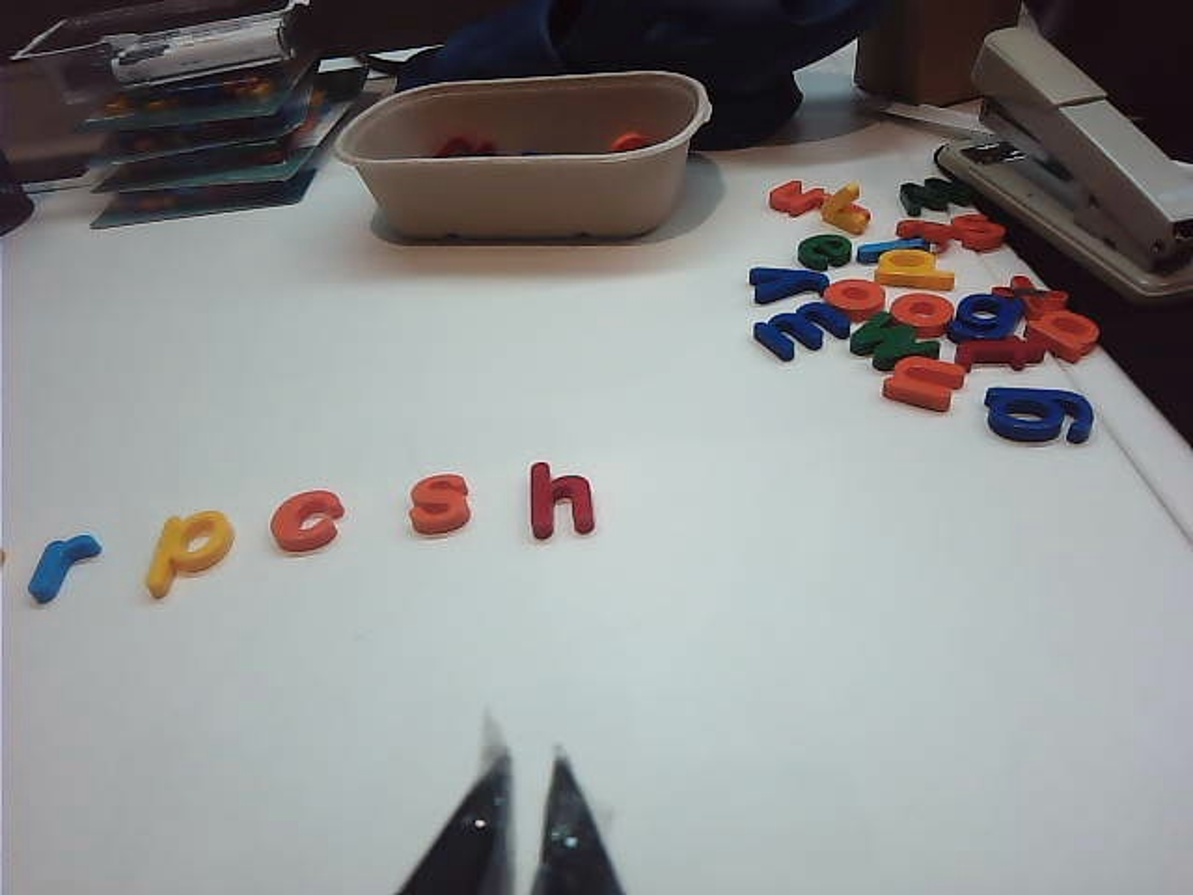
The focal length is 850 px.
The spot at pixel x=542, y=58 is 5 centimeters above the table.
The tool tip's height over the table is 11 centimeters.
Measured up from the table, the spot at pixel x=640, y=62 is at 5 centimeters.
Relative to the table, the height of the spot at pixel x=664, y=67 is 5 centimeters.
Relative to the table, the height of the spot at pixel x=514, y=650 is 0 centimeters.
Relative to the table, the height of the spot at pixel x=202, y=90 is 5 centimeters.
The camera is 20 centimeters above the table.
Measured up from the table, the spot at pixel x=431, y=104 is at 4 centimeters.
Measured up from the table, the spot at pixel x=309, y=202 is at 0 centimeters.
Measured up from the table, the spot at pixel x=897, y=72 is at 2 centimeters.
